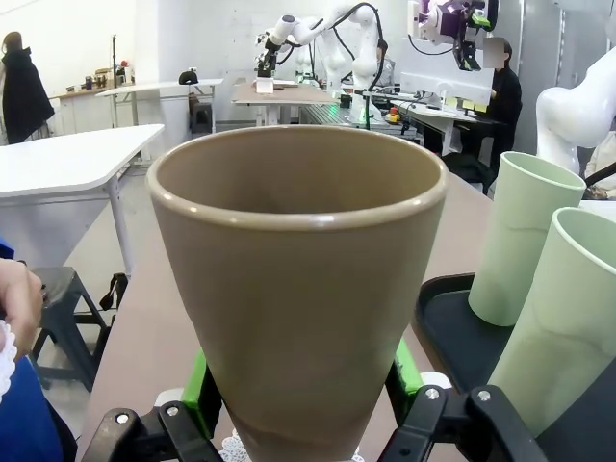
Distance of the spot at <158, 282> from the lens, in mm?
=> The spot at <158, 282> has a depth from the camera of 351 millimeters.
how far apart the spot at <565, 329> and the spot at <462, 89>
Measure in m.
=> The spot at <565, 329> and the spot at <462, 89> are 2.202 meters apart.
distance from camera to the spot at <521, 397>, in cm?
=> The distance from the camera to the spot at <521, 397> is 17.8 centimeters.
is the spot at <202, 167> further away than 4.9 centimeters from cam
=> yes
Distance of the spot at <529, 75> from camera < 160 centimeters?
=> no
